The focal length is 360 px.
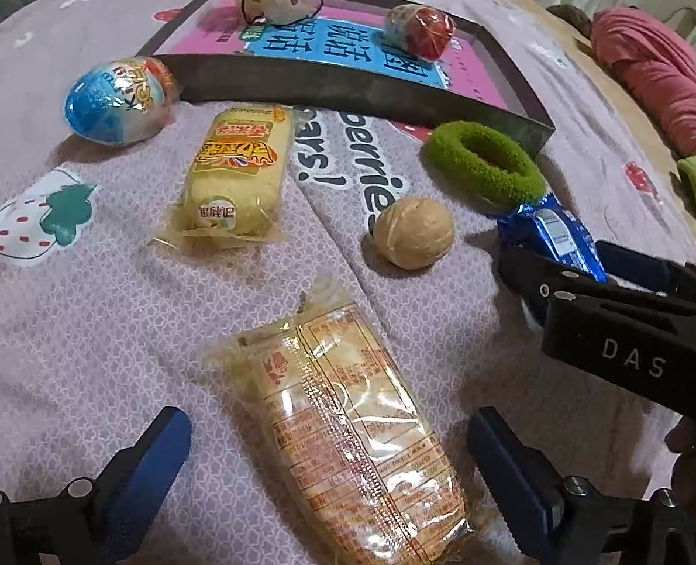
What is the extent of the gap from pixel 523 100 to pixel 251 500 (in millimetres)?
341

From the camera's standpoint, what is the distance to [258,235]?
0.132 metres

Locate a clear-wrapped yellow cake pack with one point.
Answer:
(356,465)

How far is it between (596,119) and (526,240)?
0.351m

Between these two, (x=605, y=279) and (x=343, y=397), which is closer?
(x=343, y=397)

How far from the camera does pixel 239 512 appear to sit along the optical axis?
8.8cm

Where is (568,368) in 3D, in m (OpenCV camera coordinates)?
(0.103, 0.038, 0.142)

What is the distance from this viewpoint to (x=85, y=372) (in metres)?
0.101

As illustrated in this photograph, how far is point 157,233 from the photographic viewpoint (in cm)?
13.6

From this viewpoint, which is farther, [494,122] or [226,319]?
[494,122]

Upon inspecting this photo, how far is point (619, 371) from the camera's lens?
0.081m

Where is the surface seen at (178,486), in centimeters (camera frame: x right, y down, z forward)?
(-5.1, 6.1, 8.8)

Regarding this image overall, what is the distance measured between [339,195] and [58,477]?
168mm

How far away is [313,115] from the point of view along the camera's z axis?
8.37 inches

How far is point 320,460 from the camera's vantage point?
0.082 m

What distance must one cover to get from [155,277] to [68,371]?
51mm

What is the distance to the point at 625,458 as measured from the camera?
0.126 m
